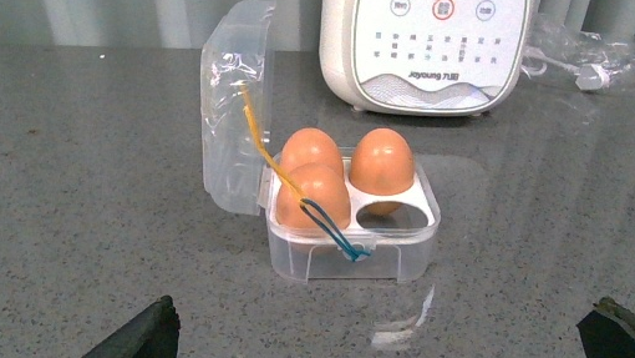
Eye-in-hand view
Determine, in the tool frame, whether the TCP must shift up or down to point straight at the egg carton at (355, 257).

down

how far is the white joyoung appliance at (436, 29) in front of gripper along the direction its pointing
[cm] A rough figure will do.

38 cm

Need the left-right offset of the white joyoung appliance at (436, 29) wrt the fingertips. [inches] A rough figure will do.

3 in right

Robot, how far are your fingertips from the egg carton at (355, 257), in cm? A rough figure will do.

17 cm

